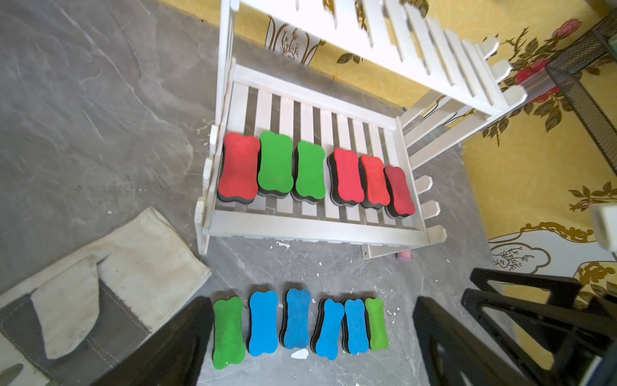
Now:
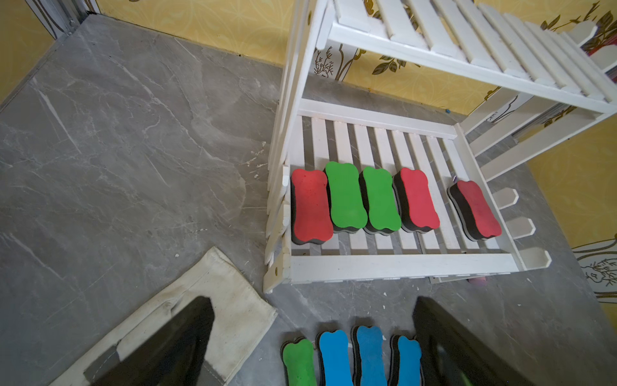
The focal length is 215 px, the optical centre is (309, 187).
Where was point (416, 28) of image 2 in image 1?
[329, 9]
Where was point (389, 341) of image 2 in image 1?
[318, 304]
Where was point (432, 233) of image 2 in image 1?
[356, 207]
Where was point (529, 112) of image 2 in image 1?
[448, 111]
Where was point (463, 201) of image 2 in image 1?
[386, 182]
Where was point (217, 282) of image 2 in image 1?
[151, 240]
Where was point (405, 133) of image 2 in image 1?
[349, 119]
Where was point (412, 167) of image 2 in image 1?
[348, 149]
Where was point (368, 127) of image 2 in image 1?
[314, 108]
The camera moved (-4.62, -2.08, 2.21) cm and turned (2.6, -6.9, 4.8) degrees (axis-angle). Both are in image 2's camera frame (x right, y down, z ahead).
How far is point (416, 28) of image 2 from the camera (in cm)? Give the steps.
Same point in image 1: (329, 9)
Lens distortion: small, but non-square pixels can throw off triangulation
Depth ≈ 14.8 cm
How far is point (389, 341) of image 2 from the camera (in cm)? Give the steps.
Same point in image 1: (318, 304)
Lens distortion: small, but non-square pixels can throw off triangulation
Depth ≈ 31.6 cm
